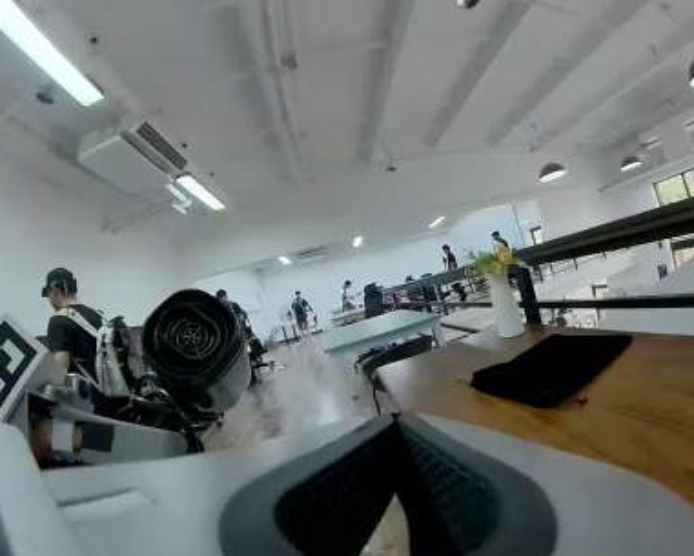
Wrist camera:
[request] What depth would a depth sensor at the camera report for the spot at column 452, row 44?
[reply] The image puts the spot at column 452, row 44 at a depth of 2.81 metres.
[request] What's the z-distance of the bag seen at column 552, row 367 from the camera?
[reply] The estimated depth of the bag seen at column 552, row 367 from the camera is 0.55 metres.
[request] Work out how far the spot at column 290, row 247 is from the camera's viewpoint.
[reply] Judging by eye, the spot at column 290, row 247 is 5.48 metres from the camera.
[request] Depth comparison between the spot at column 452, row 48 and the spot at column 443, row 201: which is farther?
[reply] Ranking the spot at column 452, row 48 and the spot at column 443, row 201 by depth, the farther comes out as the spot at column 443, row 201.
[request] Check whether the distance from the camera to the spot at column 450, row 154 exceeds 7 metres. Answer yes or no.
[reply] no
[request] From where the camera stands, is the spot at column 602, row 75 or the spot at column 235, row 203 closer?
[reply] Of the spot at column 602, row 75 and the spot at column 235, row 203, the lower depth value goes to the spot at column 602, row 75.
